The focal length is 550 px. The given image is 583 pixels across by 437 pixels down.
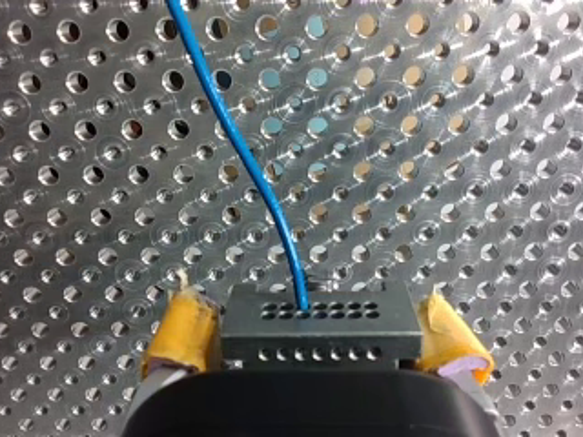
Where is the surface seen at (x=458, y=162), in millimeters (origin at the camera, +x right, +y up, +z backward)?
(73, 24, -241)

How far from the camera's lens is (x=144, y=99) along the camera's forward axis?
0.23 metres

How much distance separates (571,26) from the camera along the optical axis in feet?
0.72

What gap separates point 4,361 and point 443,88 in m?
0.25

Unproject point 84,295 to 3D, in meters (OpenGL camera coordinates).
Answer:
(-0.101, -0.038, -0.270)

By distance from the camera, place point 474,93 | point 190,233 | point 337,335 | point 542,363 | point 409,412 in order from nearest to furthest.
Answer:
1. point 409,412
2. point 337,335
3. point 474,93
4. point 190,233
5. point 542,363

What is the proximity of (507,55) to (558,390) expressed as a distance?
0.17m

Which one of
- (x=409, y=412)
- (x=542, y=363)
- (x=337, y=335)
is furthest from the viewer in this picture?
(x=542, y=363)

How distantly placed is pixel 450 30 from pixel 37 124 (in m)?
0.18

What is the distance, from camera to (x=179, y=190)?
0.25 metres

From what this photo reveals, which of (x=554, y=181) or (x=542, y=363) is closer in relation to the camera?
(x=554, y=181)

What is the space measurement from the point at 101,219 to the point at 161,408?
187mm

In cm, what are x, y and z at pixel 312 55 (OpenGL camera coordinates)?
(0.9, 6.7, -22.7)

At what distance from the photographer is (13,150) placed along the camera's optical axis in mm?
245

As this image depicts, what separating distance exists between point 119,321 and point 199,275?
0.05 m

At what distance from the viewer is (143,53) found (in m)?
0.23

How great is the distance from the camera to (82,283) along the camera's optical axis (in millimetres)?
267

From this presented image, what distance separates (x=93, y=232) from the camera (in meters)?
0.26

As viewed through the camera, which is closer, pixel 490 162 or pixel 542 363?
pixel 490 162

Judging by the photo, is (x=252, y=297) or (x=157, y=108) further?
(x=157, y=108)

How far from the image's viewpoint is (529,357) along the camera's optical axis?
0.907 feet

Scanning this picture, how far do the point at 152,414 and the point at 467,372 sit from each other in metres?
0.06

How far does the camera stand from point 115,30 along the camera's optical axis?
0.23 metres
